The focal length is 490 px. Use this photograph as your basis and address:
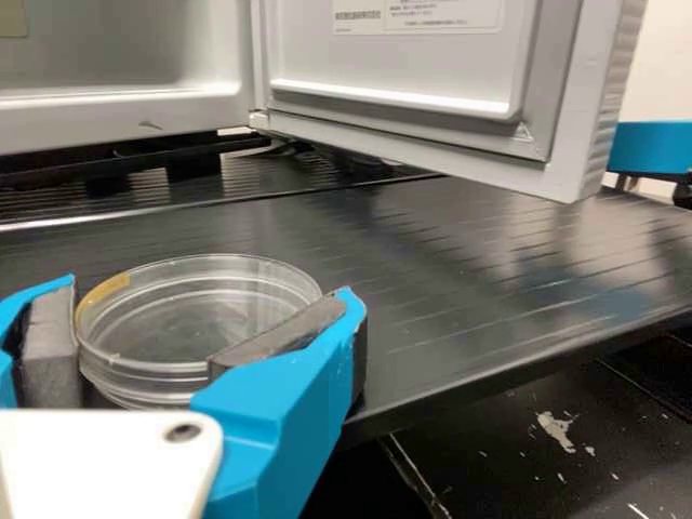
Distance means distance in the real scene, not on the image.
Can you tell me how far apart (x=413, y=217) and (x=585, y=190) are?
0.395 ft

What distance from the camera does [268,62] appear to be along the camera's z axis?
1.467 ft

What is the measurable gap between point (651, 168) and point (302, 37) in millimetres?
275

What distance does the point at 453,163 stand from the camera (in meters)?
0.308

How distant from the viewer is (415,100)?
0.313 m

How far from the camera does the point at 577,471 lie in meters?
0.302

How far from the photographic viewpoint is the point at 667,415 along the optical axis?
13.73 inches

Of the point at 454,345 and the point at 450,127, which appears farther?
the point at 450,127

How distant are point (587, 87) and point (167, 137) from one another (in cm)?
35.1

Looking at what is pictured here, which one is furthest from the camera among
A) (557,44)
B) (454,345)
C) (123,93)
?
(123,93)

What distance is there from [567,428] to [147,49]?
58.3cm

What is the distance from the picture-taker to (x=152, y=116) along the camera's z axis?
0.425 meters

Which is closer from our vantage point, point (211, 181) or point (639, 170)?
point (639, 170)

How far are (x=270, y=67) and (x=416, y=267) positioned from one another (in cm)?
27.2

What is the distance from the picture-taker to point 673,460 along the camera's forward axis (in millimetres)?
311

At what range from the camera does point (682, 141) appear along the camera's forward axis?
11.32 inches

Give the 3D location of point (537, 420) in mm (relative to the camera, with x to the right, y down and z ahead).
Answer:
(137, 115, 344)

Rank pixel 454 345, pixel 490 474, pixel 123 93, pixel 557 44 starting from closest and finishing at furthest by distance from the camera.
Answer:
pixel 454 345 < pixel 557 44 < pixel 490 474 < pixel 123 93

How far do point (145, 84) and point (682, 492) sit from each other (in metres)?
0.645

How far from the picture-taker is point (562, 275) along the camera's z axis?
0.259m

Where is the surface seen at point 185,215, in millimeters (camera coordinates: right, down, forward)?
(-113, -29, 351)

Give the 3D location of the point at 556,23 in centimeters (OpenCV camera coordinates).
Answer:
(10.3, -11.2, 23.6)

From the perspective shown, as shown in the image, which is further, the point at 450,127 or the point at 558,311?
the point at 450,127
